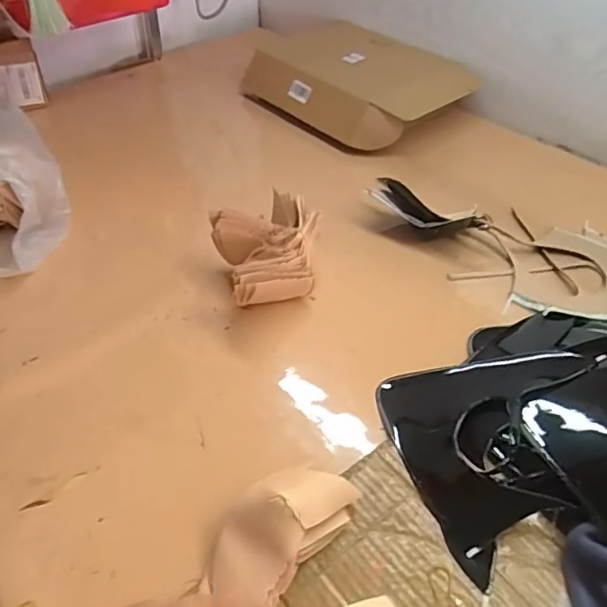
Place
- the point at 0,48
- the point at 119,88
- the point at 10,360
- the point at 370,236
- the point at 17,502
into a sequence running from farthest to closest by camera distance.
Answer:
the point at 119,88 → the point at 0,48 → the point at 370,236 → the point at 10,360 → the point at 17,502

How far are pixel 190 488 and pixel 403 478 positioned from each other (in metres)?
0.197

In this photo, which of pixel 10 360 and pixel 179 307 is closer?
pixel 10 360

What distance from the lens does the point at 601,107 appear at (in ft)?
2.975

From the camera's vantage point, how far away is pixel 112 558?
45.8 centimetres

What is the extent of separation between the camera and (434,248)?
0.782 metres

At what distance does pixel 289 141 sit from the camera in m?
1.064

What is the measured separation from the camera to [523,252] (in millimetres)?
761

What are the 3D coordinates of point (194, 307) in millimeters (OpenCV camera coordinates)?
(-134, 5, 679)

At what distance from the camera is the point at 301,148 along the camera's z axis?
3.410ft

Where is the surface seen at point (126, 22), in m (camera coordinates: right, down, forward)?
(-0.397, -0.631, 1.219)

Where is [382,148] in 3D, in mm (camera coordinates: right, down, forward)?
(143, -279, 967)

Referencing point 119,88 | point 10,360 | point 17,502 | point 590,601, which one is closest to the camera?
point 590,601

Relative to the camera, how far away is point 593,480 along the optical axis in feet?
1.700

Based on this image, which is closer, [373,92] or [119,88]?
[373,92]

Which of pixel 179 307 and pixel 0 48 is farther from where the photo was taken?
pixel 0 48

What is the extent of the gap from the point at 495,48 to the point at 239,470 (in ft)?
3.038

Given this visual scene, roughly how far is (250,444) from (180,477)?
71mm

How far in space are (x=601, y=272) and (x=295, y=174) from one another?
54.6cm

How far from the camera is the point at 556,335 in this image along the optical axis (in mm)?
601

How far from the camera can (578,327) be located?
0.616 m

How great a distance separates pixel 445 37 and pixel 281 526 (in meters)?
1.024

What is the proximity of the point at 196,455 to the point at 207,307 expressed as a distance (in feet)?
0.684
